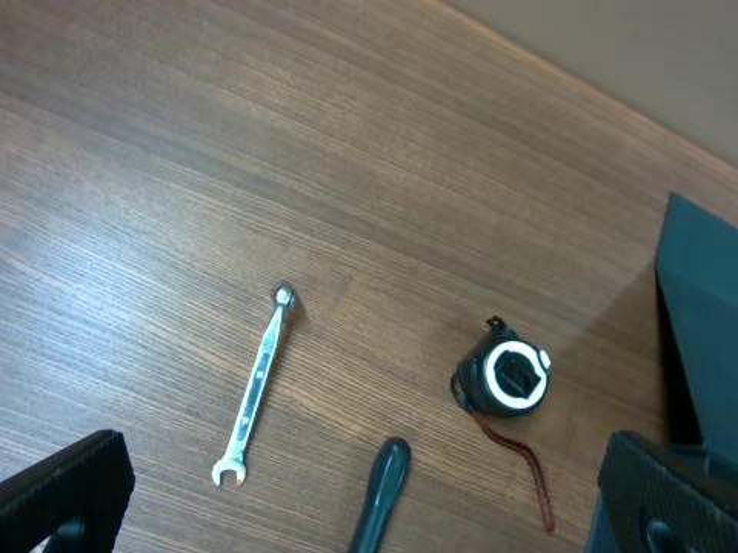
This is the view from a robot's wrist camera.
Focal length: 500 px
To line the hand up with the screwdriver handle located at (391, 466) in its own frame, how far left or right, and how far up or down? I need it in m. 0.014 m to the right, 0.172 m down.
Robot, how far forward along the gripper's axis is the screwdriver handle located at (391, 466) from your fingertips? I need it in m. 0.159 m.
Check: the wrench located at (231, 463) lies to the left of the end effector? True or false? True.
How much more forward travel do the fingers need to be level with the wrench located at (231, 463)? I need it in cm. 15.2 cm.
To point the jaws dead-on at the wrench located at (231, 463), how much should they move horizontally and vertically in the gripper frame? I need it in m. 0.084 m to the left, 0.163 m down.
